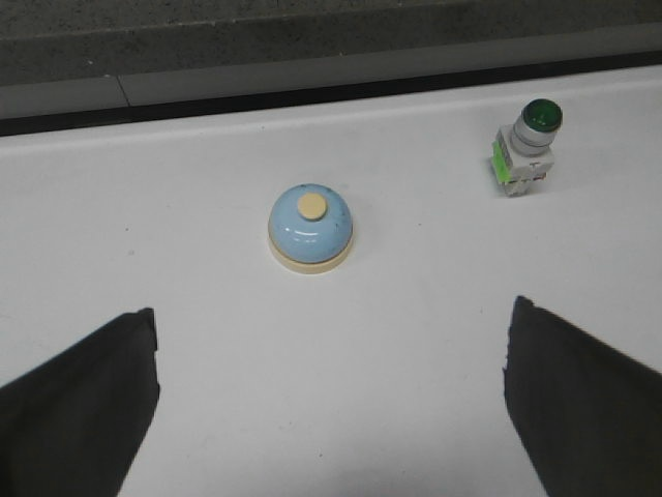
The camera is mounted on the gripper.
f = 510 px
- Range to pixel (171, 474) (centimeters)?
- 30.1 centimeters
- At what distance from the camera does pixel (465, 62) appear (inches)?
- 16.9 inches
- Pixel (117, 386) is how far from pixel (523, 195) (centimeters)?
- 37.0 centimeters
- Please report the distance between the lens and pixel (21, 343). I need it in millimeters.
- 333 millimeters
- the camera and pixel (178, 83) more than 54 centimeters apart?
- No
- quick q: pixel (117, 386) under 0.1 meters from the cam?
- Yes
